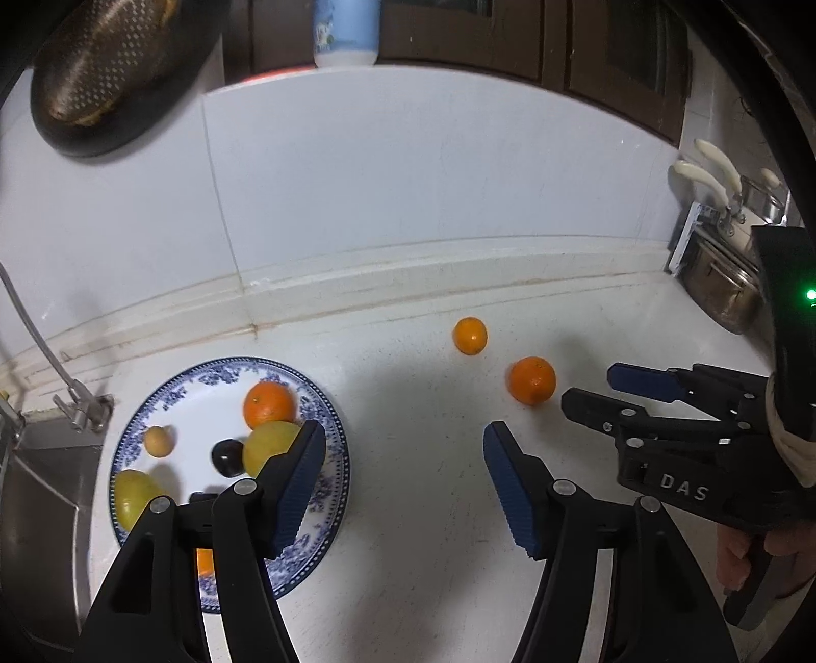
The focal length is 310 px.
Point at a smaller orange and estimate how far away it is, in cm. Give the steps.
Position in the image: (531, 378)
Edges: (514, 398), (549, 363)
Span in pixels = √((549 − 514)² + (398 − 363)²) = 49 px
Physical span ≈ 4.0 cm
Distance from the camera = focal length × physical span ÷ span in pixels = 310 × 4.0 ÷ 49 = 25.3 cm
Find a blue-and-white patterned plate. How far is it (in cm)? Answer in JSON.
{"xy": [199, 404], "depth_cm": 23.4}
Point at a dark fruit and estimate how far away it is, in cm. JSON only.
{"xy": [228, 454], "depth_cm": 18.3}
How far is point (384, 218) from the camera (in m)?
0.291
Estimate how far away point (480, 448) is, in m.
0.221
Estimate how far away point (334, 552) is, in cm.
16.4
